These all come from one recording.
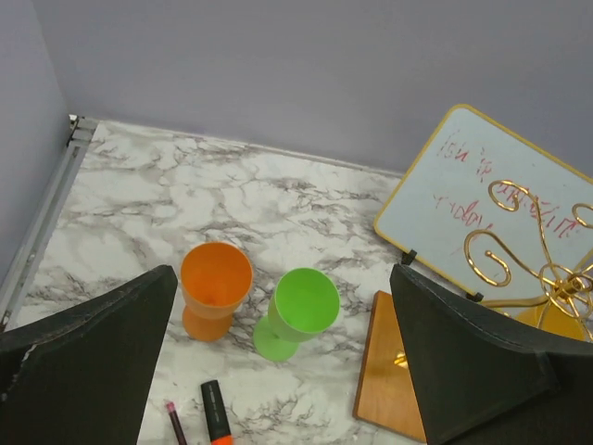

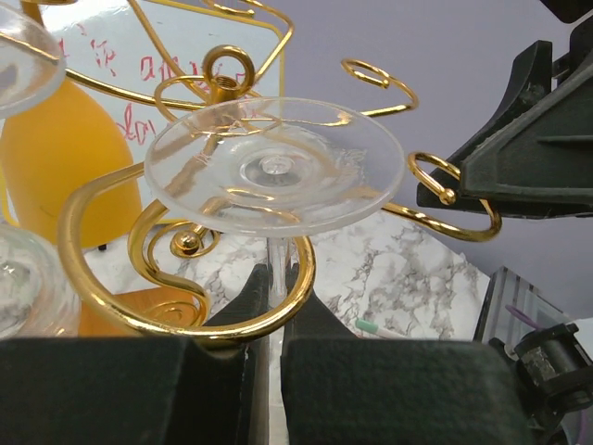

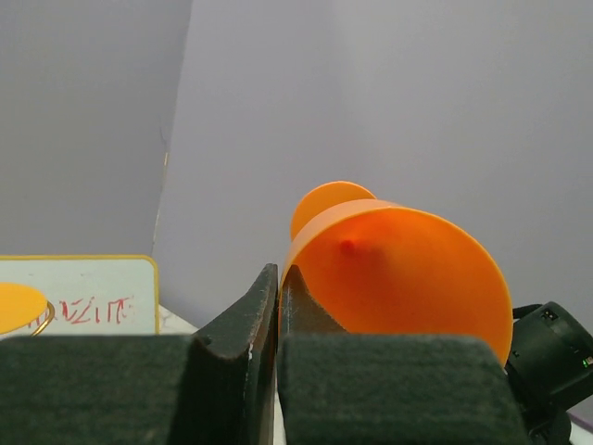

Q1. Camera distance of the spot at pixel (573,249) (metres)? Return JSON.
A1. {"estimate_m": 0.535}

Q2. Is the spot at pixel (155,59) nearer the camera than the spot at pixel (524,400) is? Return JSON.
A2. {"estimate": false}

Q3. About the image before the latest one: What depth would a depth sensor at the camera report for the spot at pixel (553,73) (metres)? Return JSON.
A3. {"estimate_m": 0.197}

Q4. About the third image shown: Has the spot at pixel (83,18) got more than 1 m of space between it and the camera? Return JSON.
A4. {"estimate": false}

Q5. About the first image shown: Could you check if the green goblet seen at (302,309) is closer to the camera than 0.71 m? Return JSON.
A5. {"estimate": true}

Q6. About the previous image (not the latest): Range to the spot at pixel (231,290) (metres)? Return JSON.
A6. {"estimate_m": 0.481}

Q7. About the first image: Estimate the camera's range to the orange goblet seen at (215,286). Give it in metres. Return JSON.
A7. {"estimate_m": 0.498}

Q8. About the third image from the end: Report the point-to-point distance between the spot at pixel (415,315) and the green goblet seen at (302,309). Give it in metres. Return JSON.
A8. {"estimate_m": 0.384}

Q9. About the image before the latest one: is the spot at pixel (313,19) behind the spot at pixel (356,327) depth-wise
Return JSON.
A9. {"estimate": true}

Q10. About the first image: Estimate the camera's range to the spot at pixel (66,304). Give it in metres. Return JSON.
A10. {"estimate_m": 0.508}

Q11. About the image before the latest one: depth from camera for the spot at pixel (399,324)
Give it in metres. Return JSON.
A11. {"estimate_m": 0.546}

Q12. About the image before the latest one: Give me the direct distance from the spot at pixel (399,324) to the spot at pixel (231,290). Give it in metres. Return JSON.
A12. {"estimate_m": 0.258}

